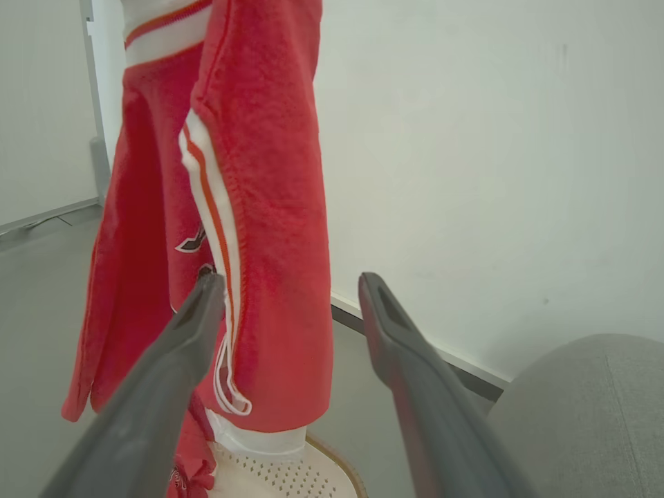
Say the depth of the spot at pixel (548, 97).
Around 47.8 centimetres

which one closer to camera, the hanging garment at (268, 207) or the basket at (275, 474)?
The hanging garment

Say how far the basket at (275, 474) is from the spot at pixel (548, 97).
Around 63.9 centimetres

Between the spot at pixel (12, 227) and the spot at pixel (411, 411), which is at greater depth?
The spot at pixel (12, 227)

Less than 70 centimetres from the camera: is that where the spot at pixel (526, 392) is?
Yes

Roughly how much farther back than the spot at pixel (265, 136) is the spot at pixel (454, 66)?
Around 37.5 centimetres

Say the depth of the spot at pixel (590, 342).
Around 41.9 centimetres

